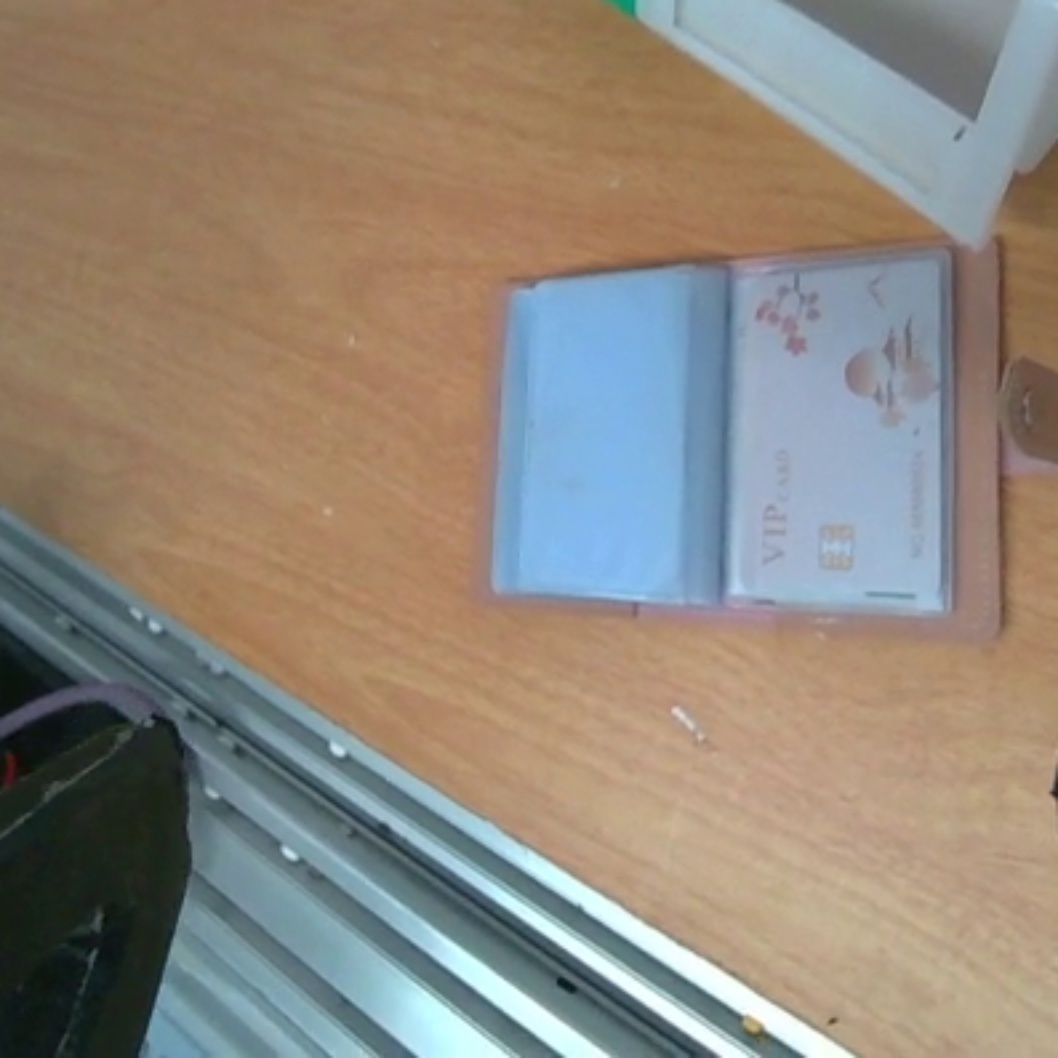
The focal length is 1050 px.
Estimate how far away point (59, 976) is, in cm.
8.1
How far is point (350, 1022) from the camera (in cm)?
33.9
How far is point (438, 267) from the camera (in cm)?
36.1
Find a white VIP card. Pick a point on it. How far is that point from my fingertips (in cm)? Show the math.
Where the fingertips would meet: at (620, 782), depth ~ 9.5 cm
White VIP card: at (843, 345), depth ~ 28.0 cm
Ahead = object depth - fingertip depth = 28.0 - 9.5 = 18.5 cm
Right of the fingertips ~ 6.1 cm
Down from the fingertips ~ -5.1 cm
Total distance = sqrt(ahead**2 + right**2 + down**2) = sqrt(18.5**2 + 6.1**2 + (-5.1)**2) = 20.1 cm
